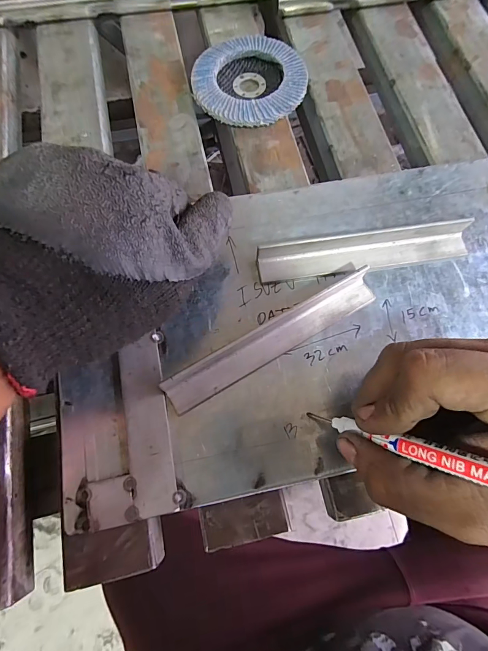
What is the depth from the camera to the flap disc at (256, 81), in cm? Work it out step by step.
Opposite edges: (190, 81), (308, 81)
True size across the line of sight ≈ 10.0 cm
Size in the image = 308 - 190 = 118 px
Focal length ≈ 350 px
Distance from the camera = focal length * true size / size in the image = 350 * 10.0 / 118 = 29.7 cm
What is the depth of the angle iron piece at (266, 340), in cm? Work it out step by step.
Opposite edges: (168, 400), (367, 287)
True size across the line of sight ≈ 14.4 cm
Size in the image = sqrt((367 - 168)^2 + (400 - 287)^2) = 229 px
Distance from the camera = focal length * true size / size in the image = 350 * 14.4 / 229 = 22.0 cm
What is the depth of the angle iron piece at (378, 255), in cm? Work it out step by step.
Opposite edges: (256, 264), (463, 239)
True size across the line of sight ≈ 14.4 cm
Size in the image = sqrt((463 - 256)^2 + (264 - 239)^2) = 209 px
Distance from the camera = focal length * true size / size in the image = 350 * 14.4 / 209 = 24.1 cm
